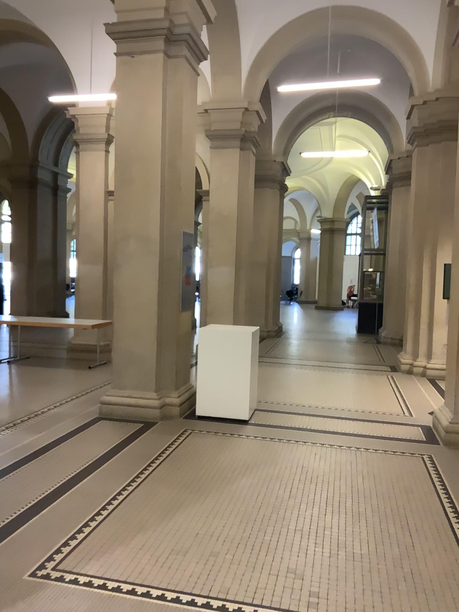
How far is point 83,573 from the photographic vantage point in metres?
2.66

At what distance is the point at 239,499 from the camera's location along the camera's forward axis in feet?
11.8

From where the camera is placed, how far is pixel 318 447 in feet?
15.6

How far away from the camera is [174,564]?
2.77 meters

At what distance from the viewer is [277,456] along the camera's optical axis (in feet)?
14.7

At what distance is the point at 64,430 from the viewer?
4.96 m

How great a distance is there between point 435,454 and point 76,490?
3104mm

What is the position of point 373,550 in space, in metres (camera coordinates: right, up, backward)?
(0.84, -1.46, -2.99)

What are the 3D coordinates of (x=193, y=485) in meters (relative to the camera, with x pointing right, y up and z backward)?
(-0.26, -1.39, -3.83)

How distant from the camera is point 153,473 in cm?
403

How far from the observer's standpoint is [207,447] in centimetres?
469

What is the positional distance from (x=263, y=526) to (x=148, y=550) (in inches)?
29.2

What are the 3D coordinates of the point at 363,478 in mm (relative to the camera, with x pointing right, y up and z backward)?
(1065, -1412, -4047)

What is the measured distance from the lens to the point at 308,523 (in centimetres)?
327
